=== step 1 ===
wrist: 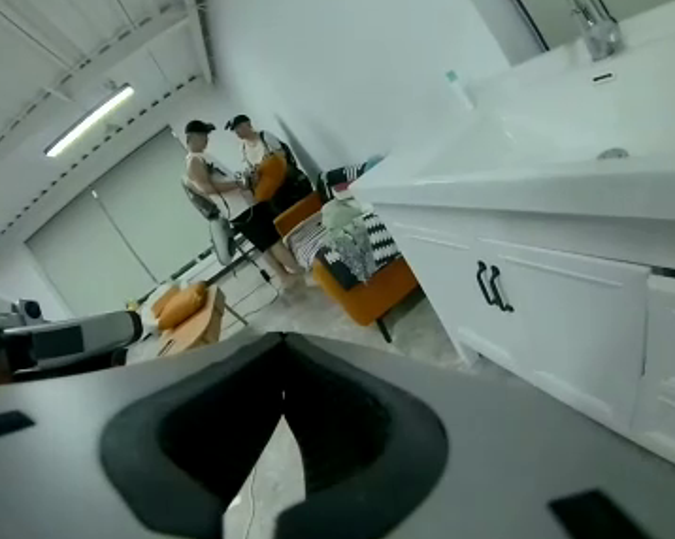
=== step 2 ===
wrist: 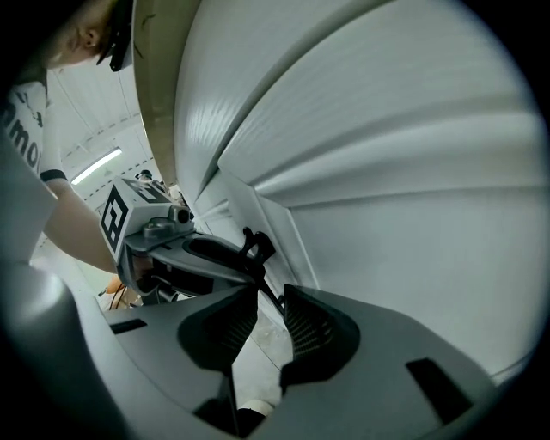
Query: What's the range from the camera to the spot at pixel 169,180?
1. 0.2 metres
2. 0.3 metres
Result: 2
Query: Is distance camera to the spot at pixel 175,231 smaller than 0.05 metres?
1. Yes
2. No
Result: 2
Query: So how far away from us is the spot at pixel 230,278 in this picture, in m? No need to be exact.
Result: 0.1 metres
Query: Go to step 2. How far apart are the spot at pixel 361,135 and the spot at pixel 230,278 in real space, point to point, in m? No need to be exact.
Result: 0.1 metres
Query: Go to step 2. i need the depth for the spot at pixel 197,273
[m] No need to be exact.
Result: 0.1 metres
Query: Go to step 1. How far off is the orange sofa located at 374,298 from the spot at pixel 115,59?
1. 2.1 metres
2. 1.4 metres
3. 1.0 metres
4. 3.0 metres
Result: 4
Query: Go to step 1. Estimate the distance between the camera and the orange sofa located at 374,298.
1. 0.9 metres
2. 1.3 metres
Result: 2
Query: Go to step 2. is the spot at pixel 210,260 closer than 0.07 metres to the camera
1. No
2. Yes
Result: 1
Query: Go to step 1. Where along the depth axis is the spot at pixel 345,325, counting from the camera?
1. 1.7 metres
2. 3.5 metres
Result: 1
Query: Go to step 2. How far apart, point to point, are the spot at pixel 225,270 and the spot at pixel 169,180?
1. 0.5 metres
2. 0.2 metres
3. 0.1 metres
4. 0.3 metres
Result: 4
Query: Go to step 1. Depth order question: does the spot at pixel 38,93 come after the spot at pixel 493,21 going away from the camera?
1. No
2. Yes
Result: 2
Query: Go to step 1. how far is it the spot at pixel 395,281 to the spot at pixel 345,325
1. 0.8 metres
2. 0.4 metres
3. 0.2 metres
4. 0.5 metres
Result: 4
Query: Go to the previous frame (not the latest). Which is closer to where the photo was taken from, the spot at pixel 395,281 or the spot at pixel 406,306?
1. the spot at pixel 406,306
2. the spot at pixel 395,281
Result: 2
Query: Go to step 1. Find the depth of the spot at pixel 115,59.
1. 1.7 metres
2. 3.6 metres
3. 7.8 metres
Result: 1
